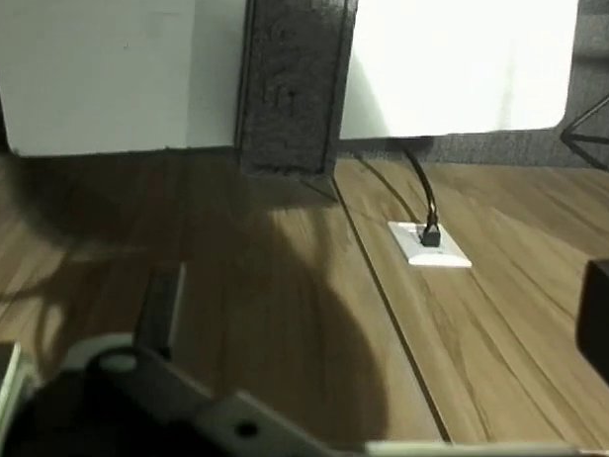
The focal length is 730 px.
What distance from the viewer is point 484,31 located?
14.71 inches

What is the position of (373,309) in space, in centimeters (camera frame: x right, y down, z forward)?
(7.9, 9.4, 85.4)

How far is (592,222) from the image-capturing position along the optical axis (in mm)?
1203

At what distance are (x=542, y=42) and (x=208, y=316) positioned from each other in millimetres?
526

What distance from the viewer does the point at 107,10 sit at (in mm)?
360

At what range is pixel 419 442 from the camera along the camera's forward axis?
0.623 metres

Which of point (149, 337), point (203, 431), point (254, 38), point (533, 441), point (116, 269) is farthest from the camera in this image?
point (116, 269)

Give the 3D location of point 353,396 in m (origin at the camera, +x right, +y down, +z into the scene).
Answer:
(0.045, 0.156, 0.686)

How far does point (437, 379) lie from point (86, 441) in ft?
2.101

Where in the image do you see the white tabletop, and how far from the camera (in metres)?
(91, 65), 0.370 metres

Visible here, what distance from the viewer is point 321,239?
1.050 metres

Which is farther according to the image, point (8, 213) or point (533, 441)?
point (8, 213)

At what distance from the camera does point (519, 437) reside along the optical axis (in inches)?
25.26

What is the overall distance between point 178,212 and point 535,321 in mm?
545

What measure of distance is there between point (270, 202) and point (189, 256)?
25.8 centimetres

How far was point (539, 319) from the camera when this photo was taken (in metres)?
0.861

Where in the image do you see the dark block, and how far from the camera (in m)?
(302, 45), 0.362 m

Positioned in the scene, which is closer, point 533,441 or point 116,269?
point 533,441

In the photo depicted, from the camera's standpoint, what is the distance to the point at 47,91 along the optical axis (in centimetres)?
37.4
